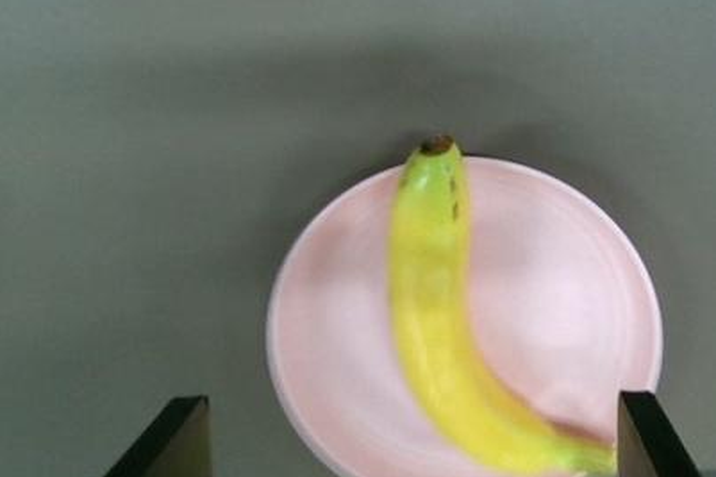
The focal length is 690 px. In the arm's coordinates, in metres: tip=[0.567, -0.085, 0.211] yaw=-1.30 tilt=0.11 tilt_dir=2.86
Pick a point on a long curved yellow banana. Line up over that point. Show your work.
Long curved yellow banana: pixel (457, 390)
Where the gripper would land: (453, 206)
Gap right in the image: about 0.001 m
Gap up in the image: about -0.098 m
Image right, in the arm's axes = (cos(yaw), sin(yaw)) = (cos(-1.30), sin(-1.30)) = (0.267, -0.964)
Image up, in the arm's axes = (-sin(yaw), cos(yaw)) = (0.964, 0.267)
Move = gap right * image right + gap up * image up = 0.001 * (0.267, -0.964) + (-0.098) * (0.964, 0.267) = (-0.094, -0.027) m
Target = tip + move = (0.567, -0.085) + (-0.094, -0.027) = (0.473, -0.112) m
Length of the move = sqrt((-0.094)^2 + (-0.027)^2) = 0.098 m
Already lined up (within 0.02 m)? 0.098 >= 0.02, so no
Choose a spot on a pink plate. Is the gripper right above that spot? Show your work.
Pink plate: pixel (565, 302)
Where the gripper would land: (453, 206)
Gap right in the image: about 0.056 m
Gap up in the image: about -0.062 m
Image right, in the arm's axes = (cos(yaw), sin(yaw)) = (cos(-1.30), sin(-1.30)) = (0.267, -0.964)
Image up, in the arm's axes = (-sin(yaw), cos(yaw)) = (0.964, 0.267)
Move = gap right * image right + gap up * image up = 0.056 * (0.267, -0.964) + (-0.062) * (0.964, 0.267) = (-0.045, -0.071) m
Target = tip + move = (0.567, -0.085) + (-0.045, -0.071) = (0.522, -0.156) m
Length of the move = sqrt((-0.045)^2 + (-0.071)^2) = 0.084 m
Lined up (within 0.02 m)? 0.084 >= 0.02, so no
